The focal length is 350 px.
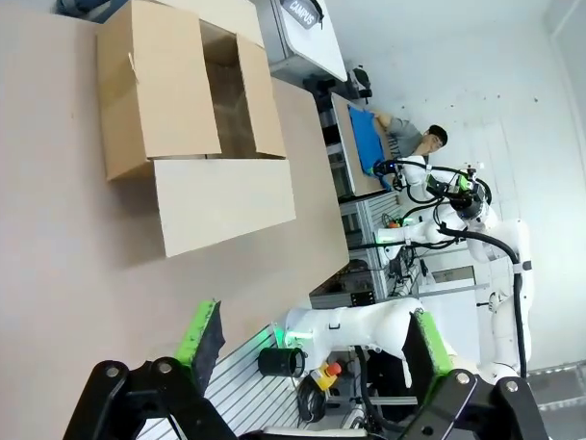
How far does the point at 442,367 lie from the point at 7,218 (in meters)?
0.44

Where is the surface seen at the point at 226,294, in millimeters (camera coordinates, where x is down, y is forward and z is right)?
(134, 619, -121)

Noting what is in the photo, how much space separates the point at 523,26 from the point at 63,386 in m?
3.79

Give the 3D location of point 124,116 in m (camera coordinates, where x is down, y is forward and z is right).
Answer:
(-0.136, 0.408, -0.220)

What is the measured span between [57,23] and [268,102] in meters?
0.42

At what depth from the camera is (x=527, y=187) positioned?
2752mm

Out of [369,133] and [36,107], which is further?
[369,133]

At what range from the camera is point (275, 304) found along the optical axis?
745 mm

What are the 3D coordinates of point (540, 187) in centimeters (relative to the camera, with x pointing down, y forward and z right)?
(-31.7, 268.9, 230.0)

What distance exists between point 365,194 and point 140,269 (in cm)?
163.4

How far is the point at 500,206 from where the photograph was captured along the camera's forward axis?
114.85 inches

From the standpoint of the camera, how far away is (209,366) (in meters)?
0.12

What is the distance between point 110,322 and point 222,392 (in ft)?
1.37

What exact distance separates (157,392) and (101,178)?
1.414 feet

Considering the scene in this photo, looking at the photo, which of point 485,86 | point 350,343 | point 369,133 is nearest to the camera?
point 350,343

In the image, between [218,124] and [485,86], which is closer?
[218,124]

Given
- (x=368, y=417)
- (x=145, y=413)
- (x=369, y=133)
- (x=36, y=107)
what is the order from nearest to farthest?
(x=145, y=413), (x=36, y=107), (x=368, y=417), (x=369, y=133)

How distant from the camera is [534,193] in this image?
2.73m

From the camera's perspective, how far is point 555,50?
7.485 feet

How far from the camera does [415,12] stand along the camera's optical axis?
7.938 ft

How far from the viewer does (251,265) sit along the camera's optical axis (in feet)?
2.30

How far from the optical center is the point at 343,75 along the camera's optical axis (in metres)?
1.49

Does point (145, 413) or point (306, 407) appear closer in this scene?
point (145, 413)
